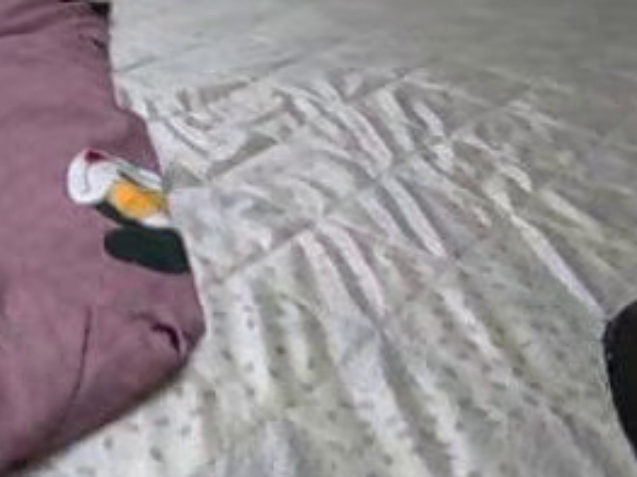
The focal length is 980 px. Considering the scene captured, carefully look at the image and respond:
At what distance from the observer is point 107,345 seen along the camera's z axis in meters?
0.46

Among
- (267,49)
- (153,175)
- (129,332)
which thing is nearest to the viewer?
(129,332)

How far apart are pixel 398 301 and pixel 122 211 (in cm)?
17.4

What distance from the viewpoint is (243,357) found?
0.52 m

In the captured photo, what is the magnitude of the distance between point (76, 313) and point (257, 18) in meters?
0.63

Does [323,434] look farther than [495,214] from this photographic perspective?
No

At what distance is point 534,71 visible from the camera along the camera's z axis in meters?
0.99

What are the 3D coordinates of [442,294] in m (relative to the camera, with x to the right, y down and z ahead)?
(0.073, 0.034, 0.603)

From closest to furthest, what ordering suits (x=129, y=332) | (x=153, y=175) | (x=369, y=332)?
(x=129, y=332) → (x=369, y=332) → (x=153, y=175)

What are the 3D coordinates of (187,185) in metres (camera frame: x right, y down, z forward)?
(-0.093, -0.037, 0.689)

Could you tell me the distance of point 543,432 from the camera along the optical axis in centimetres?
50.1

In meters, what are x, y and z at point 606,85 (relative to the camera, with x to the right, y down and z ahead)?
(0.273, -0.145, 0.980)

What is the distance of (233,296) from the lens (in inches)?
22.50

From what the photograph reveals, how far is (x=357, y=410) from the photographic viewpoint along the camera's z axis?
49.5 cm

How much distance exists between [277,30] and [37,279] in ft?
1.85

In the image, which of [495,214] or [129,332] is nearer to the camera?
[129,332]

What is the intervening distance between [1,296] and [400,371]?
21.1cm

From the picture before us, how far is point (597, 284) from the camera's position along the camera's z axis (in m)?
0.63

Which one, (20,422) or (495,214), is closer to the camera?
(20,422)

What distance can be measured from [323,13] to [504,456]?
2.298ft

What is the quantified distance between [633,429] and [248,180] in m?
0.61

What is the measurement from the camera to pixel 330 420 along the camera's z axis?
1.595 feet

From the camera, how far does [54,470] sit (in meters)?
0.42
